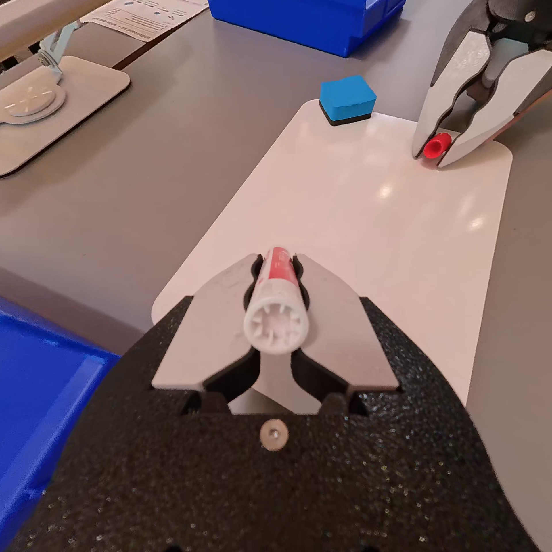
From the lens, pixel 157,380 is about 6.3 cm away.
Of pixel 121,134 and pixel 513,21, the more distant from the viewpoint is pixel 121,134.
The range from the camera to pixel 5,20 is 19.0 cm.
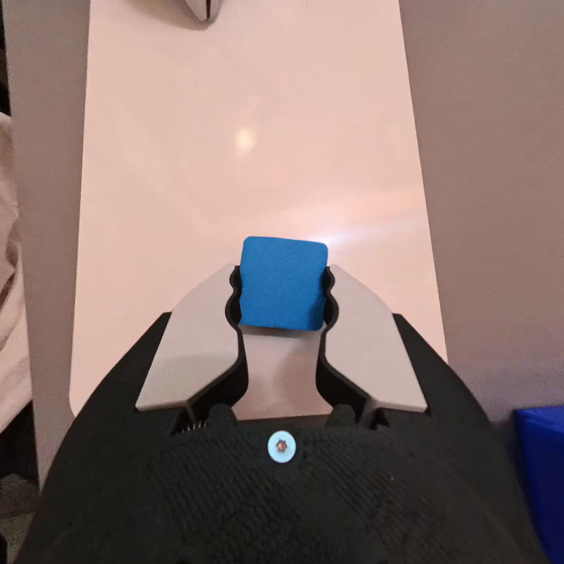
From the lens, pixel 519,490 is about 14.1 cm away.
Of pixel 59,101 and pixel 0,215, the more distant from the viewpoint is pixel 0,215.
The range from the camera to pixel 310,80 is 17.2 cm.
